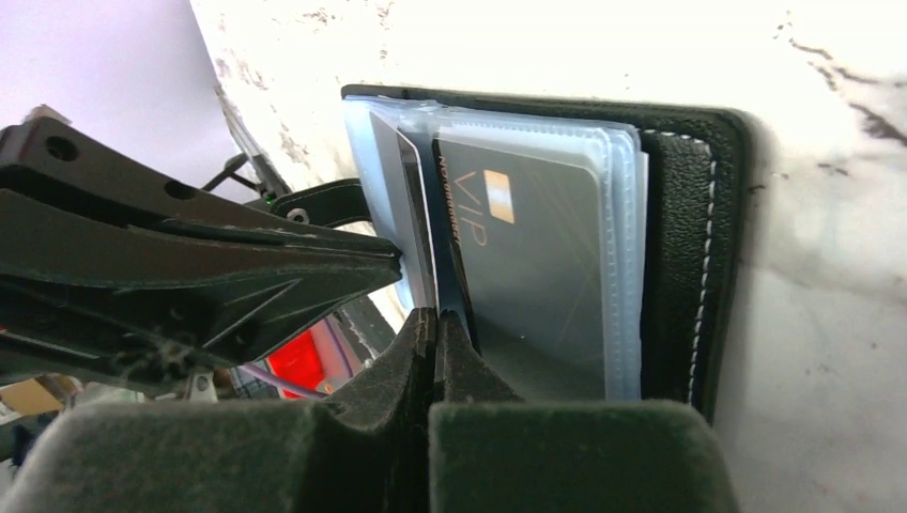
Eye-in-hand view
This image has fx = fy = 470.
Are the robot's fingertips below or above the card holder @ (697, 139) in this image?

below

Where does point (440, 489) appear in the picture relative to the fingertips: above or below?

below

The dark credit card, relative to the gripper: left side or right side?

right

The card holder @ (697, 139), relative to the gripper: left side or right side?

right

